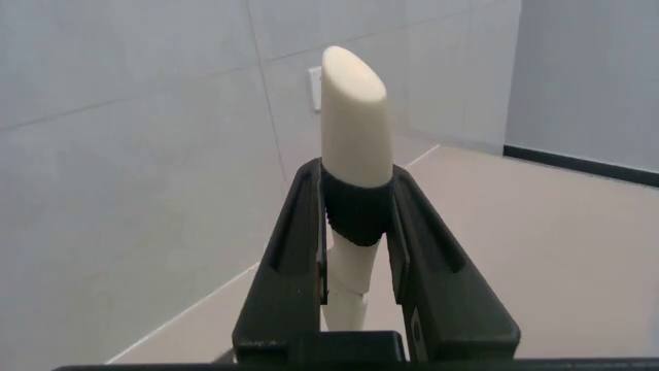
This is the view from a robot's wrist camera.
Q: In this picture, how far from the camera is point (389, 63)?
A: 800 mm
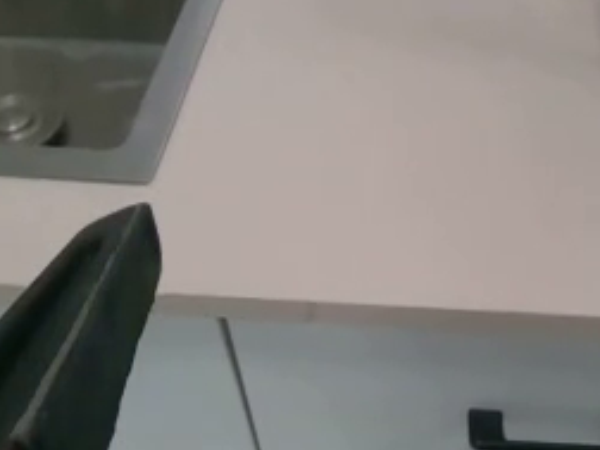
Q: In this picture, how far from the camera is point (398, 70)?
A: 427 mm
